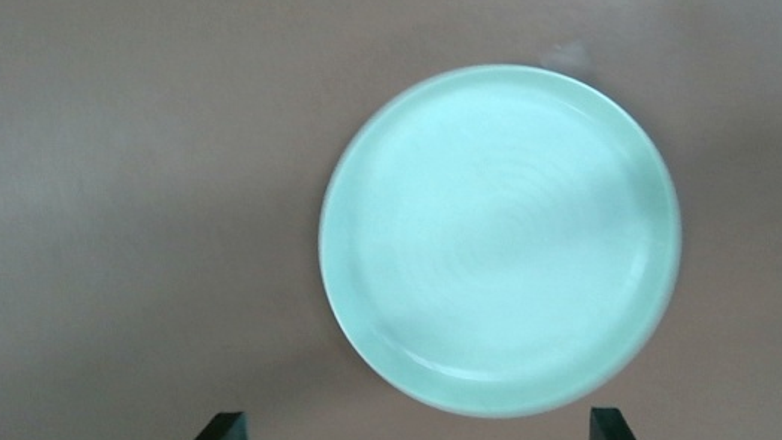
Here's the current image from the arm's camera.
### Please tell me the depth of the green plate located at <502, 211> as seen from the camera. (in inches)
12.2

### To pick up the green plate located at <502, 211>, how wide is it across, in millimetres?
189

